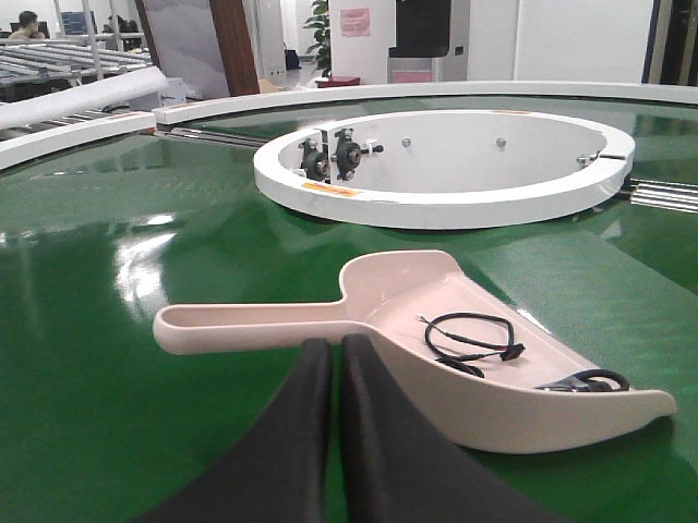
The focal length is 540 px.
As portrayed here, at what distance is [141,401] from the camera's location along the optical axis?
373mm

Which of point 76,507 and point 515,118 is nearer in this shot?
point 76,507

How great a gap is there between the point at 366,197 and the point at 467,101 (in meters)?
1.035

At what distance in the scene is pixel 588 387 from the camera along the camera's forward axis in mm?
329

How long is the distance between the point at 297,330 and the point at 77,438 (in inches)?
6.25

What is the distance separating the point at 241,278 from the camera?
543 mm

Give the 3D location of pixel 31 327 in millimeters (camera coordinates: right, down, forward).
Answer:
(-262, 78, 474)

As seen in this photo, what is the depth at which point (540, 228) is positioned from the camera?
0.619 m

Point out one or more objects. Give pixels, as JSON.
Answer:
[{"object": "seated person", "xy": [22, 24]}, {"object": "potted plant", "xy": [322, 33]}]

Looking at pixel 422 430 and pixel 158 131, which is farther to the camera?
pixel 158 131

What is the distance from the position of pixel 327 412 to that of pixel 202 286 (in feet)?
1.481

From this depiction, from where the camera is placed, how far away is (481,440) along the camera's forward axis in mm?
309

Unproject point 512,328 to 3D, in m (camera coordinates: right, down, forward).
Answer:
(0.139, 0.070, 0.420)

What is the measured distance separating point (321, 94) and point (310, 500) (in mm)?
1641

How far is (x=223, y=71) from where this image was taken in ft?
6.452

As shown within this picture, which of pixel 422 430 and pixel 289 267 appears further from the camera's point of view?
pixel 289 267

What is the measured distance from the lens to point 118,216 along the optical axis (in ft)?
2.419

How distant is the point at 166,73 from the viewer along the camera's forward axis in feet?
7.108
